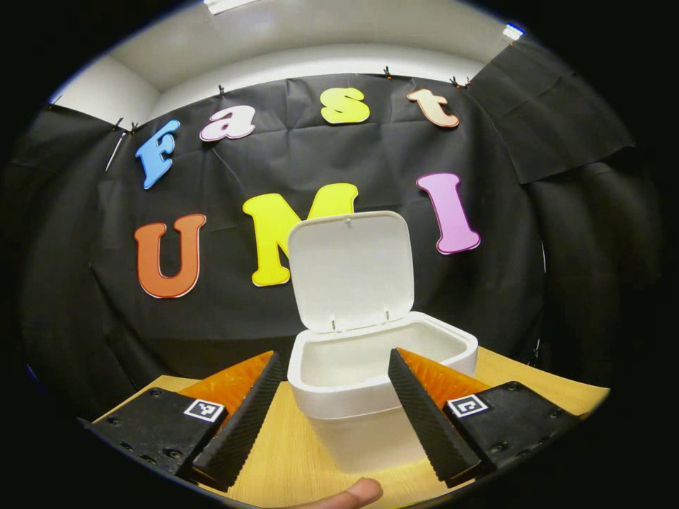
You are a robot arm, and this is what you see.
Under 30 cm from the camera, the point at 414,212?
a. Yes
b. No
b. No
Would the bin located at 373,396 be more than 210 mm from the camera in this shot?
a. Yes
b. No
b. No
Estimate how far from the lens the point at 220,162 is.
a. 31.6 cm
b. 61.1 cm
b. 61.1 cm
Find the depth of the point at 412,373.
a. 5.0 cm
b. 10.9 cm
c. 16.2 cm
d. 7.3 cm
b. 10.9 cm
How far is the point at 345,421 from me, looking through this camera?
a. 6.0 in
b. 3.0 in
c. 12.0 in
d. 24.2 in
a. 6.0 in
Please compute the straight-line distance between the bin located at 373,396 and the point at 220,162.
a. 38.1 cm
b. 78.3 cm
b. 78.3 cm
